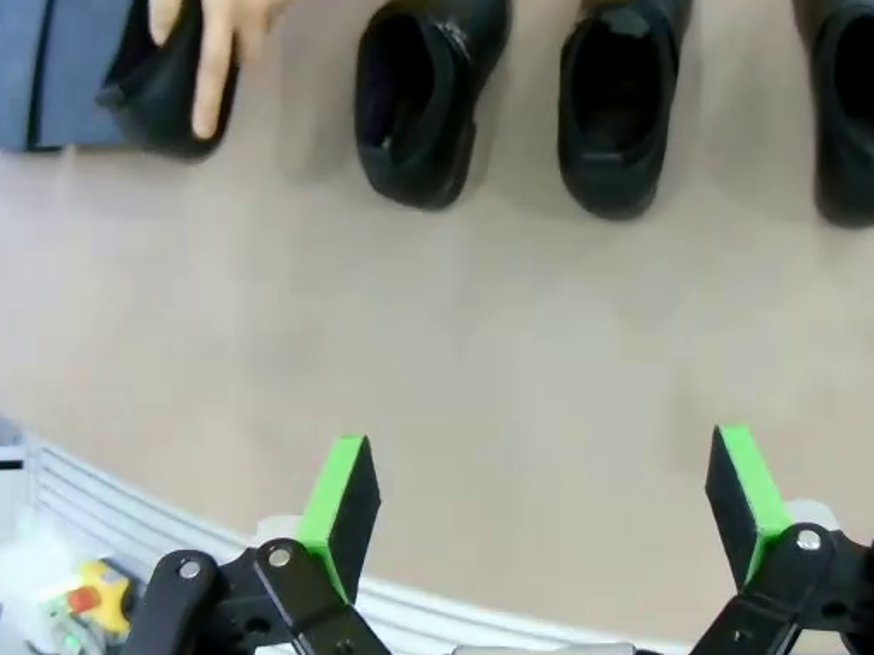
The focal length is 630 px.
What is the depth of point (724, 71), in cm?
44.7
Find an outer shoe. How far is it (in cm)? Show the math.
Pixel: (619, 68)
Opposite edges: (564, 48), (676, 68)
Span in the image = sqrt((676 - 564)^2 + (68 - 48)^2) = 114 px
True span ≈ 7.3 cm
Distance = focal length * true span / span in the image = 630 * 7.3 / 114 = 40.3 cm
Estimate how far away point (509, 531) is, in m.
0.432
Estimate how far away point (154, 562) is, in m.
0.655
